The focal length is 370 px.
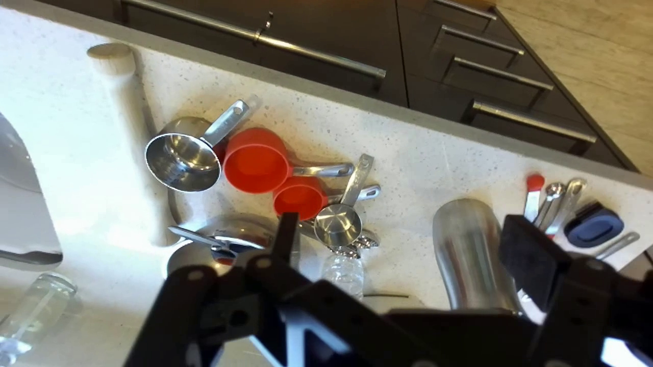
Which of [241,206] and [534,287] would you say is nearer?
[534,287]

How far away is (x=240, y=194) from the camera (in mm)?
509

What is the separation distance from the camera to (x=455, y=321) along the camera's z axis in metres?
0.093

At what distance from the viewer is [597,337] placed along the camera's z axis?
79mm

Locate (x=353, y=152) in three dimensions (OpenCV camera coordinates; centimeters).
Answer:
(3.0, -3.8, 44.5)

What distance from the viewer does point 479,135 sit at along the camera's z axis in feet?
1.437

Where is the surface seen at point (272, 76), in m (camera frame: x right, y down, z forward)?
(-0.061, -0.119, 0.408)

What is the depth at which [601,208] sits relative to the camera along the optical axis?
0.462 meters

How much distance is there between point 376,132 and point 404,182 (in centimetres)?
8.2

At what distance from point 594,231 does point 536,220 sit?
0.068 meters

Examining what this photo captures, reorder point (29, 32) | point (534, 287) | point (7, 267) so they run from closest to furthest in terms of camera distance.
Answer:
point (534, 287) → point (29, 32) → point (7, 267)

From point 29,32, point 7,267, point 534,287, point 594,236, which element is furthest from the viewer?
point 7,267

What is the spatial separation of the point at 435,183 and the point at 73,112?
447mm

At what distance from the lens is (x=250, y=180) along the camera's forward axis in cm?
45.5

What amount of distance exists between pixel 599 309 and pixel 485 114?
0.429 metres

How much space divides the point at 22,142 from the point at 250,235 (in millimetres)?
360

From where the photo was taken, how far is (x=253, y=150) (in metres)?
0.446

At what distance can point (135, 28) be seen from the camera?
1.382 ft

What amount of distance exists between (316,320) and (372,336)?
0.014m

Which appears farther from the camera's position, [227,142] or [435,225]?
[435,225]

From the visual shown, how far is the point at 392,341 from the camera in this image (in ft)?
0.245

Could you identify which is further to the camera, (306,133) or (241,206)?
(241,206)

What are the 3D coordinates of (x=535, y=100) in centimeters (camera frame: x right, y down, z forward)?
(33.4, -13.7, 60.4)
